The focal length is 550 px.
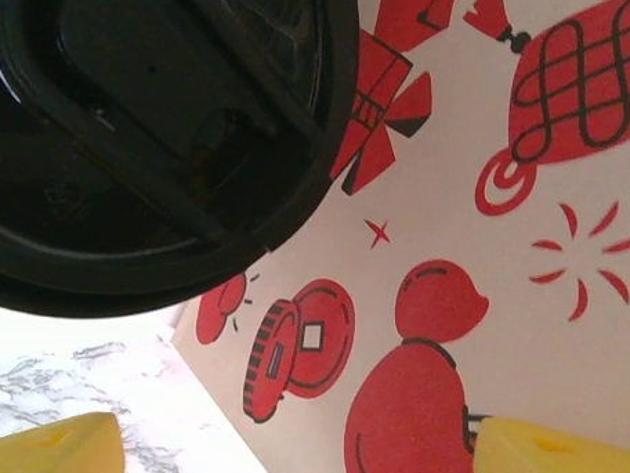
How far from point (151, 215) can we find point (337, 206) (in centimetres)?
8.3

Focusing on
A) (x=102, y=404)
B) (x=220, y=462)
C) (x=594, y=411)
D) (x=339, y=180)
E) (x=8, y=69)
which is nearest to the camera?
(x=8, y=69)

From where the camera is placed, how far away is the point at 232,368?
0.18 m

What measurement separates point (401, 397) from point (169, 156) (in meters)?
0.07

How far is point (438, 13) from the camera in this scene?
15.5 cm

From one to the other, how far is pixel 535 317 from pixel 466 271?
0.062 feet

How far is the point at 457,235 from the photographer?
122 mm

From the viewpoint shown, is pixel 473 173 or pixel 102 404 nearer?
pixel 473 173

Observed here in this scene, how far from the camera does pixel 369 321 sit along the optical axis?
13.5 centimetres

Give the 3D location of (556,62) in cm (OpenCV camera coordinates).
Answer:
(5.1, -3.6, 11.5)

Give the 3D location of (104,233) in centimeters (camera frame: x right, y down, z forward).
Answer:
(-3.3, -0.1, 8.4)

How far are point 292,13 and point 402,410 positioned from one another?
0.08m

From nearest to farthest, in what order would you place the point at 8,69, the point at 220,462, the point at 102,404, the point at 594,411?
the point at 8,69
the point at 594,411
the point at 102,404
the point at 220,462

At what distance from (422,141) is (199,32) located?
79mm

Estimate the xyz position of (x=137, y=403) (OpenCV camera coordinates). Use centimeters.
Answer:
(-7.4, 7.0, 22.5)

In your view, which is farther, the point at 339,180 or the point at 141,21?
the point at 339,180

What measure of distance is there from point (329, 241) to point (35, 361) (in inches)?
4.91

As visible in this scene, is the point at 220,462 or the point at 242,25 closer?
the point at 242,25

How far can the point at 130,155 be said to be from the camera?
7.8cm

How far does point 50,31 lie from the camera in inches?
2.72

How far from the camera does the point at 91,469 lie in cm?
8.0

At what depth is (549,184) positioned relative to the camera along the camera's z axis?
0.11 meters

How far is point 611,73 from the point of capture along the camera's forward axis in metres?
0.10
